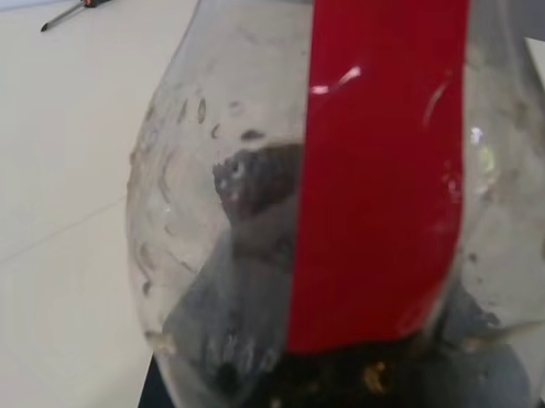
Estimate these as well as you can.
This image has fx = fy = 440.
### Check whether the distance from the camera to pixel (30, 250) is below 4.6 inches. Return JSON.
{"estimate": false}

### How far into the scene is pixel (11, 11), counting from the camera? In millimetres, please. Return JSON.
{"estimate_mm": 499}

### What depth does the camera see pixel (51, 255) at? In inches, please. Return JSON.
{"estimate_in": 8.1}

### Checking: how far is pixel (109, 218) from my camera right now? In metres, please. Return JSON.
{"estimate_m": 0.228}

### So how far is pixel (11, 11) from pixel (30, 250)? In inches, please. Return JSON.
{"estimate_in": 16.8}

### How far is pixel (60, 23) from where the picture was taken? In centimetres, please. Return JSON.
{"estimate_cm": 47.5}

